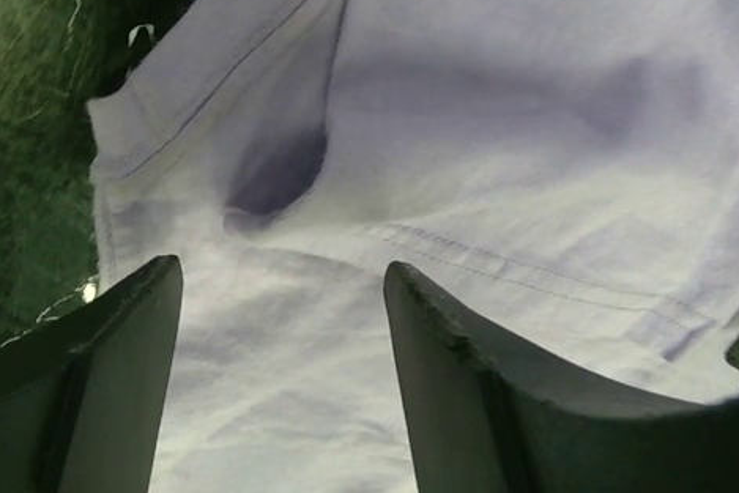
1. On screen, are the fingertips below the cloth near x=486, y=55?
yes
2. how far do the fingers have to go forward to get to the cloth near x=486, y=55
approx. 0.047 m
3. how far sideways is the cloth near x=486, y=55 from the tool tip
0.051 m to the right
